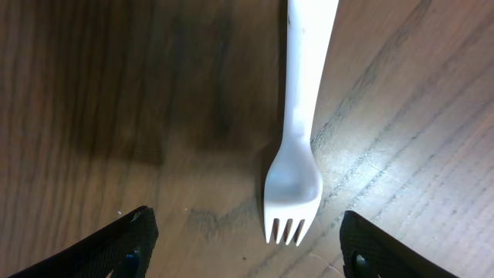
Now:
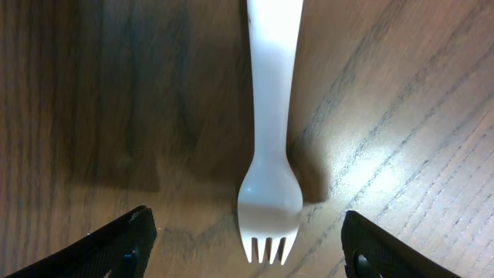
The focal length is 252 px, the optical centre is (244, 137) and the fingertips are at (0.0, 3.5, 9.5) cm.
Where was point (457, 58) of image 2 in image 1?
[465, 65]
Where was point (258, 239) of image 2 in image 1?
[280, 220]
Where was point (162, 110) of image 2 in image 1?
[200, 98]
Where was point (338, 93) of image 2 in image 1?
[359, 91]
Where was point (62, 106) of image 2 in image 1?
[107, 90]
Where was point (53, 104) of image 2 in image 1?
[98, 87]
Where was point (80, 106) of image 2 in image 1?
[124, 91]
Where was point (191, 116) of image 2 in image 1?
[225, 106]
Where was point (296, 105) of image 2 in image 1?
[321, 100]
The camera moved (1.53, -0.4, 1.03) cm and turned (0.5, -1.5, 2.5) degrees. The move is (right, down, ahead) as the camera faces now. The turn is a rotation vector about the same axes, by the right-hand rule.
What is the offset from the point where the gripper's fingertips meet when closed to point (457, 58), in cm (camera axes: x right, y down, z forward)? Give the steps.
Match in image 1: (465, 65)
Lens distortion: small
Without the rotation = (465, 65) rotated by (-0.5, 1.5, -2.5) degrees = (473, 56)
Disparity in x = 473 - 457 = 16 px
Pixels from centre = 473 - 244 = 229 px
Depth = (focal length · move right - pixels from centre · move ahead) / disparity = (252 · 1.53 - 229 · 1.03) / 16 = (385.56 - 235.87) / 16 = 149.69 / 16 = 9.4 cm
Right of the camera = (x - centre x) · depth / focal length = (457 - 244) · 9.4 / 252 = 7.9 cm
Down from the camera = (y - centre y) · depth / focal length = (58 - 137) · 9.4 / 252 = -2.9 cm
Offset = (right, down, depth) - fingertips = (7.9, -2.9, 9.4) - (0.0, 3.5, 9.5) = (7.9, -6.4, -0.1) cm
If I closed now, would that point be between the fingertips? no
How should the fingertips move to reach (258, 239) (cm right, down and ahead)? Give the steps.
Match in image 1: (280, 220)
Lens distortion: small
Without the rotation = (280, 220) rotated by (-0.5, 1.5, -2.5) degrees = (291, 221)
Disparity in x = 291 - 258 = 33 px
Pixels from centre = 291 - 244 = 47 px
Depth = (focal length · move right - pixels from centre · move ahead) / disparity = (252 · 1.53 - 47 · 1.03) / 33 = (385.56 - 48.41) / 33 = 337.15 / 33 = 10.2 cm
Right of the camera = (x - centre x) · depth / focal length = (258 - 244) · 10.2 / 252 = 0.6 cm
Down from the camera = (y - centre y) · depth / focal length = (239 - 137) · 10.2 / 252 = 4.1 cm
Offset = (right, down, depth) - fingertips = (0.6, 4.1, 10.2) - (0.0, 3.5, 9.5) = (0.6, 0.6, 0.7) cm
If I closed now, would that point be between the fingertips? yes
